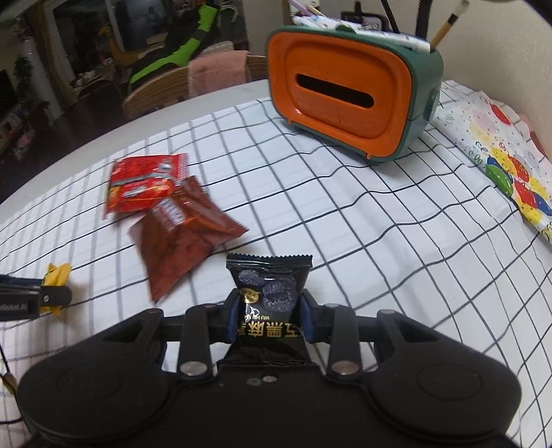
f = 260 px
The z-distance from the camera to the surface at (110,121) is 213.1 centimeters.
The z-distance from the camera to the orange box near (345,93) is 23.0 centimeters.
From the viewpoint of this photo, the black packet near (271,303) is 12.8 centimeters away.
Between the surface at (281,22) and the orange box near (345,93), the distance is 190.3 centimeters.
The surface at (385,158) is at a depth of 24.3 centimeters.
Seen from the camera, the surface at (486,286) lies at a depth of 17.0 centimeters.
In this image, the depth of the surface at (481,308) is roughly 16.0 centimeters.
